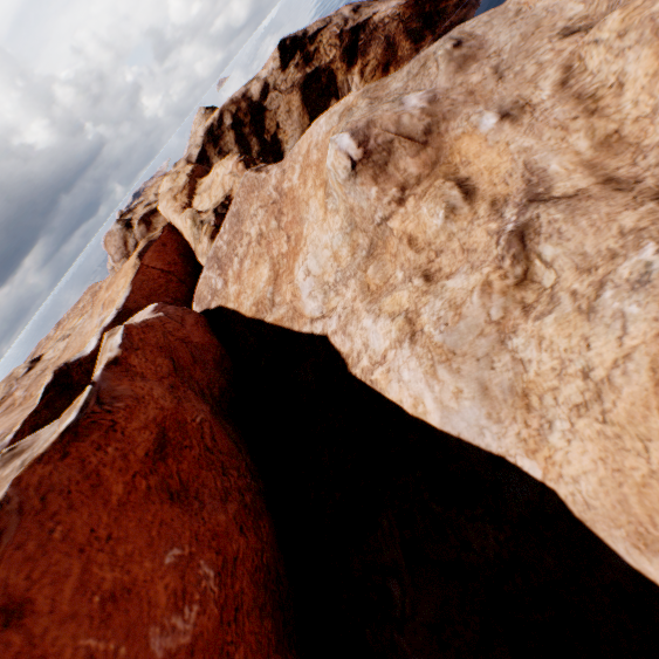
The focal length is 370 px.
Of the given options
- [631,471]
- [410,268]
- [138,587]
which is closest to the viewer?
[631,471]

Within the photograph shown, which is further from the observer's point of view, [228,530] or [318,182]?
[318,182]

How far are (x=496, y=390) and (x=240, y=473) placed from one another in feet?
30.0

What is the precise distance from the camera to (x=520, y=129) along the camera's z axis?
1097 cm

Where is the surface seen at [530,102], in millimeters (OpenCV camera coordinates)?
(6219, -7026, 11050)

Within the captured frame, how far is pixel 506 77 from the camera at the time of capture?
11.9 meters

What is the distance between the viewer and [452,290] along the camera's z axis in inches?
437

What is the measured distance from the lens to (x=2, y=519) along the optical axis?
273 inches

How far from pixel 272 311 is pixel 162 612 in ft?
44.3

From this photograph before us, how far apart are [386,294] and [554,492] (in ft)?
26.0

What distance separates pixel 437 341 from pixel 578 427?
13.3 ft

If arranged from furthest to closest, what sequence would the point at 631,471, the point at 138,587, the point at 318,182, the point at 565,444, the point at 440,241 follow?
the point at 318,182
the point at 440,241
the point at 565,444
the point at 138,587
the point at 631,471

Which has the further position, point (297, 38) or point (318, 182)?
point (297, 38)

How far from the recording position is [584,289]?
8.10 metres

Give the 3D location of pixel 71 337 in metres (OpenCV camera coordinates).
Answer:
(-24.46, 0.69, 36.65)

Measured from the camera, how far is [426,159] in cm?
1298

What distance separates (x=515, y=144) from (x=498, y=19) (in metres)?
6.38

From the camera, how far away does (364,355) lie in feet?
44.0

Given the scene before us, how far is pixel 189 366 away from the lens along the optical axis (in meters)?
17.7

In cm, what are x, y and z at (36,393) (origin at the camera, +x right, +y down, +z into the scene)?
(-2463, 534, 3279)

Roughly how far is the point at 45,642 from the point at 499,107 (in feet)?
53.8

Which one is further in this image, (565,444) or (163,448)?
(163,448)

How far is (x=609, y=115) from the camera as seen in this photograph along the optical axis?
9.38 metres
